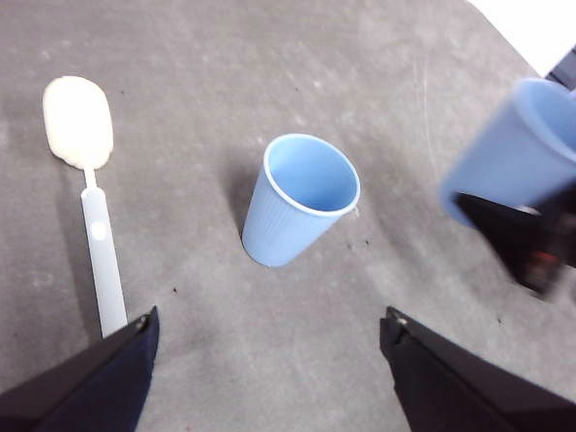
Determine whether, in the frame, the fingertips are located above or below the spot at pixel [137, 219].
The fingertips appear below the spot at pixel [137, 219] in the frame.
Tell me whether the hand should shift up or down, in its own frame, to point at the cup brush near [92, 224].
The gripper should go down.
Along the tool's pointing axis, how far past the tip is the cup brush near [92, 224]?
About 0.226m, forward only.
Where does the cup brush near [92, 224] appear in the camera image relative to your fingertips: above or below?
The cup brush near [92, 224] appears above the fingertips in the camera image.
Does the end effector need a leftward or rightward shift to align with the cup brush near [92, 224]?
Left, that's it.
